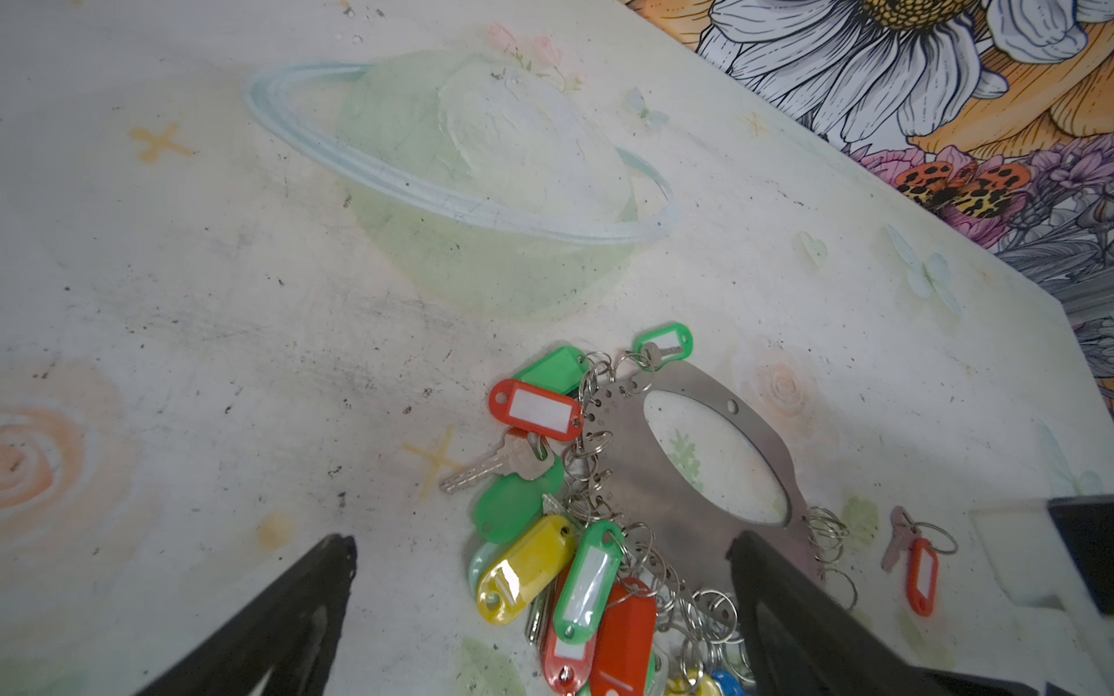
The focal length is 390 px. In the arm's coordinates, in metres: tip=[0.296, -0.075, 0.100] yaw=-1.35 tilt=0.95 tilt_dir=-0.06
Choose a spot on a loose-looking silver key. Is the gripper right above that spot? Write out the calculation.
Loose-looking silver key: at (494, 464)
Where the gripper would land: (462, 547)
Offset right in the picture ≈ 0.011 m
Offset up in the picture ≈ 0.032 m
Picture right, in the arm's axes = (cos(yaw), sin(yaw)) = (cos(-1.35), sin(-1.35)) = (0.219, -0.976)
Picture up, in the arm's axes = (-sin(yaw), cos(yaw)) = (0.976, 0.219)
Move = offset right · picture right + offset up · picture up = 0.011 · (0.219, -0.976) + 0.032 · (0.976, 0.219) = (0.034, -0.004) m
New position = tip + move = (0.296, -0.075) + (0.034, -0.004) = (0.330, -0.079) m
Length of the move = √(0.034² + (-0.004)²) = 0.034 m
Lined up (within 0.02 m)? 0.034 ≥ 0.02, so no
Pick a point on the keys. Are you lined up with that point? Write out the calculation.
Keys: at (917, 569)
Where the gripper would land: (462, 547)
Offset right in the picture ≈ 0.307 m
Offset up in the picture ≈ -0.018 m
Picture right, in the arm's axes = (cos(yaw), sin(yaw)) = (cos(-1.35), sin(-1.35)) = (0.219, -0.976)
Picture up, in the arm's axes = (-sin(yaw), cos(yaw)) = (0.976, 0.219)
Move = offset right · picture right + offset up · picture up = 0.307 · (0.219, -0.976) + (-0.018) · (0.976, 0.219) = (0.050, -0.304) m
New position = tip + move = (0.296, -0.075) + (0.050, -0.304) = (0.346, -0.379) m
Length of the move = √(0.050² + (-0.304)²) = 0.308 m
Lined up (within 0.02 m)? 0.308 ≥ 0.02, so no
